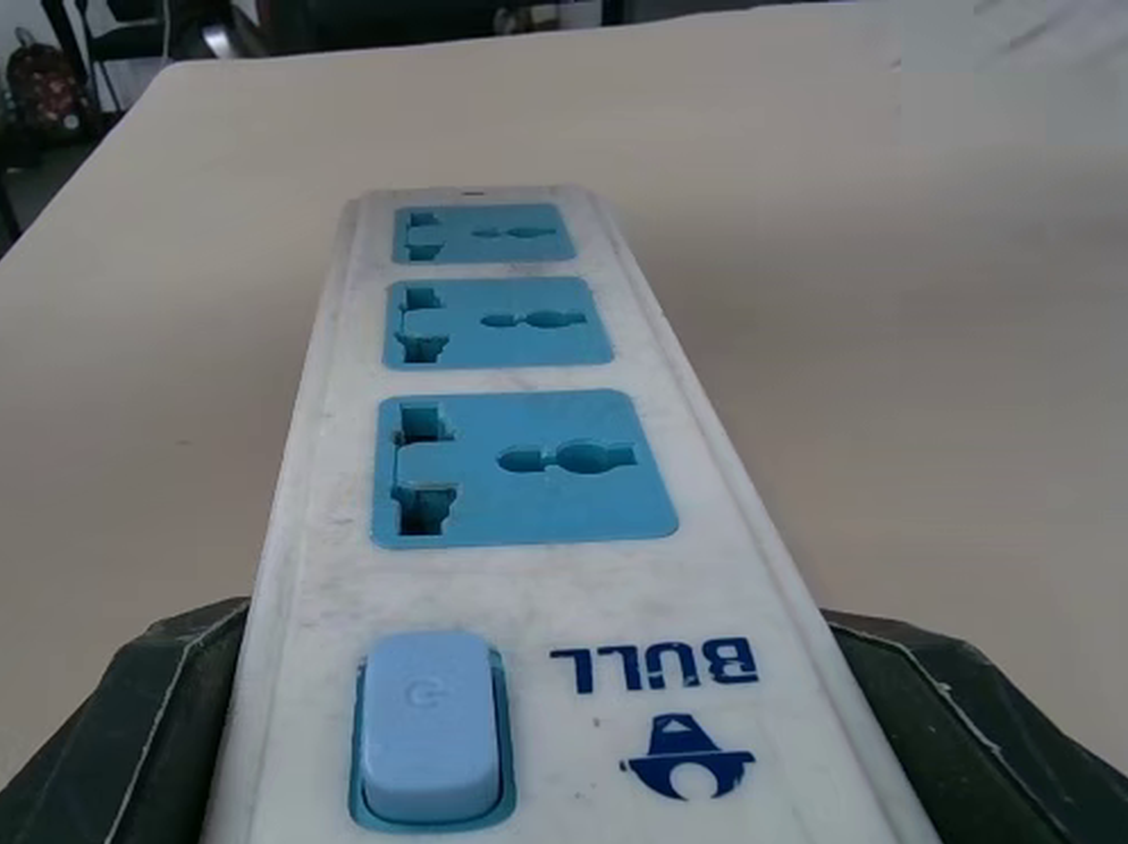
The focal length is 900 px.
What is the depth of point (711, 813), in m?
0.064
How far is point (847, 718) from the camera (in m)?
0.071
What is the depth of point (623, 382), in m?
0.116
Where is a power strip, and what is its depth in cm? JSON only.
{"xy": [559, 761], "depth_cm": 6.9}
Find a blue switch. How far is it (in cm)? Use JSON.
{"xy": [427, 758], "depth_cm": 6.6}
